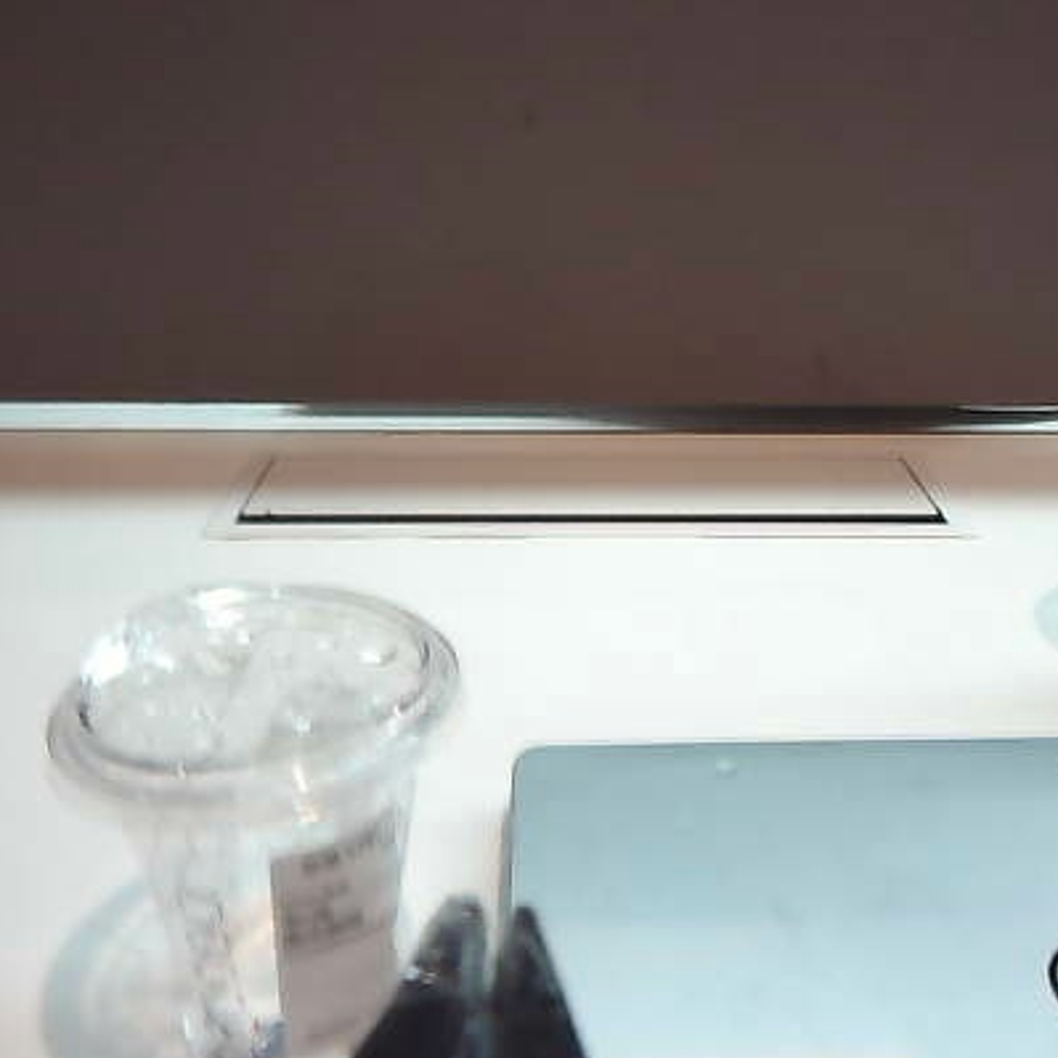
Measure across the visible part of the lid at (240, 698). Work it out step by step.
Real size ≈ 8.9 cm
Endpoints: (62, 698), (452, 698)
Size in pixels = 452 − 62 = 390 px
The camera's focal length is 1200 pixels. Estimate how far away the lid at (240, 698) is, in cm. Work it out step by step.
Distance = focal length × real size / size in pixels = 1200 × 8.9 / 390 = 27.4 cm
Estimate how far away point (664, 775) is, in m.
0.397
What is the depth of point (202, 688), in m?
0.281
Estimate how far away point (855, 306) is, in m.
0.729
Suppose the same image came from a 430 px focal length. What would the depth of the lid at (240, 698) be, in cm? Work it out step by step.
Distance = focal length × real size / size in pixels = 430 × 8.9 / 390 = 9.8 cm
